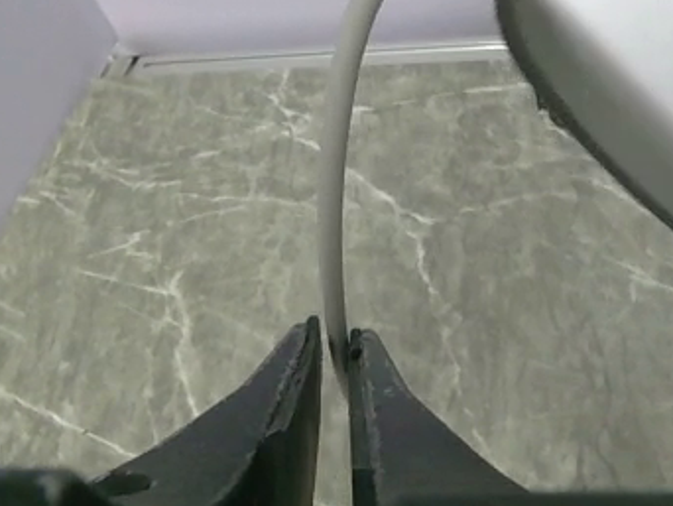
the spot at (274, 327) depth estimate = 54.7 cm
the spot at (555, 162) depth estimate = 57.4 cm
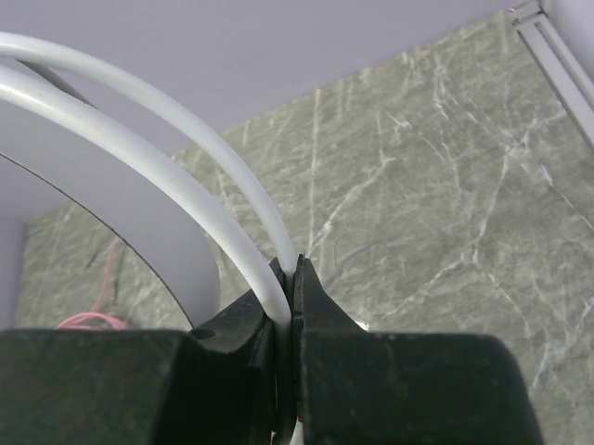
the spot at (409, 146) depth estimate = 57.1 cm
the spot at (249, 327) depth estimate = 8.0 cm
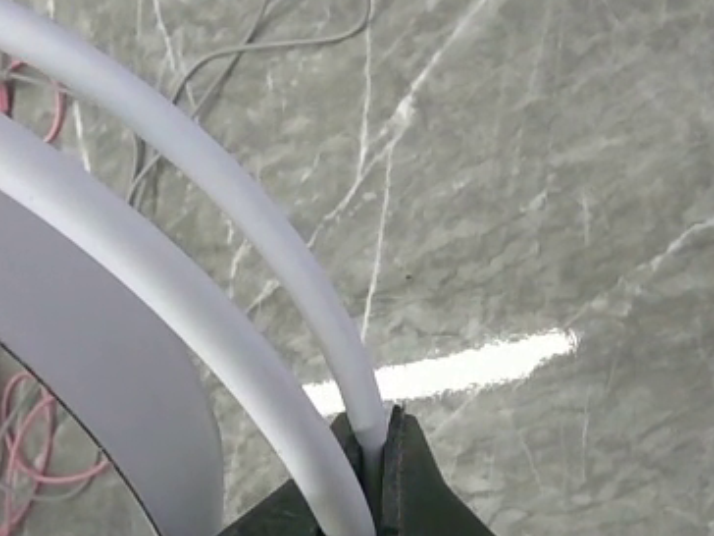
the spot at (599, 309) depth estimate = 39.8 cm
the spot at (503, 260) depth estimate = 42.9 cm
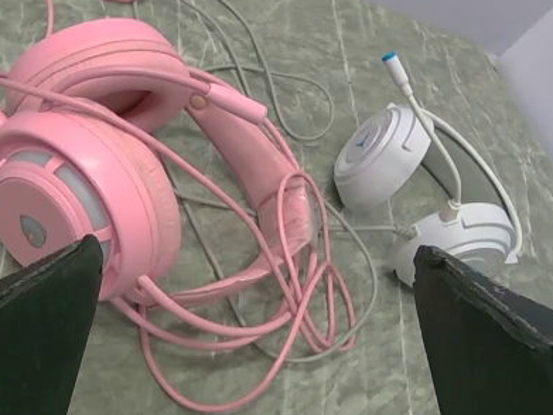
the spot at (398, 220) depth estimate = 51.5 cm
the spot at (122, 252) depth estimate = 24.9 cm
